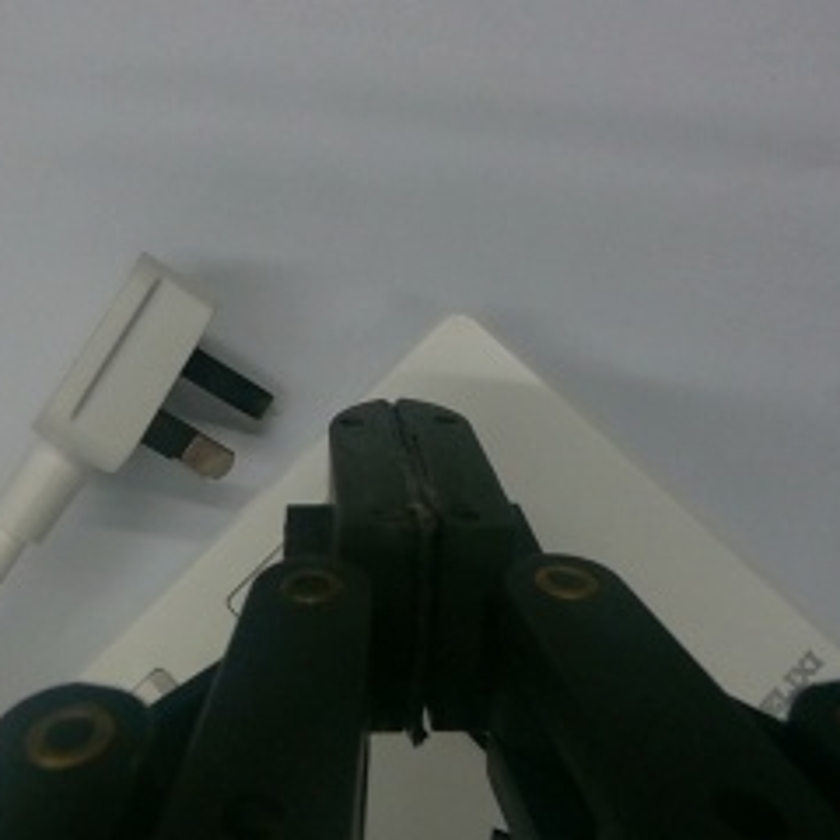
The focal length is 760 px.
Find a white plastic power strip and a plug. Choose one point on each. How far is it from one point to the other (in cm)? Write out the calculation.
White plastic power strip: pixel (607, 516), depth ≈ 11.7 cm
Plug: pixel (106, 414), depth ≈ 12.2 cm
Gap in the image plane ≈ 8.0 cm
Depth gap = 12.2 − 11.7 = 0.5 cm
Straight-line distance = √(gap in the image plane² + depth gap²) = √(8.0² + 0.5²) = 8.0 cm
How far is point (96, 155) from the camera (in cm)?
16.8
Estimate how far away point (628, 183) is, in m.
0.153
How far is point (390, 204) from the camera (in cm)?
15.8
